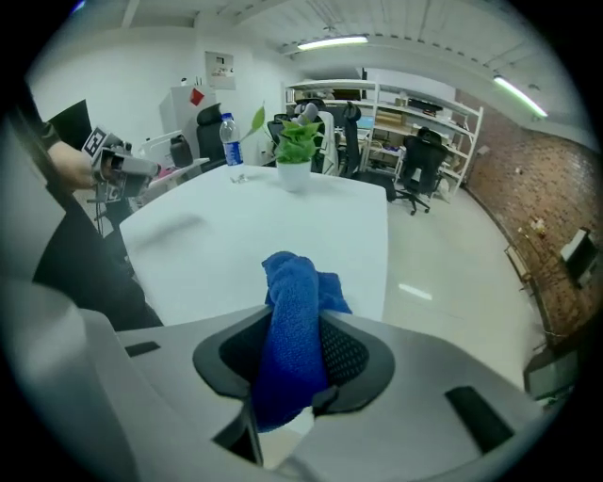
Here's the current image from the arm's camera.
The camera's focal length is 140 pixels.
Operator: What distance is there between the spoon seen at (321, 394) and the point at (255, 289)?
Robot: Can't see any spoon.
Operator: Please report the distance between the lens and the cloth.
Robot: Approximately 8.8 cm.
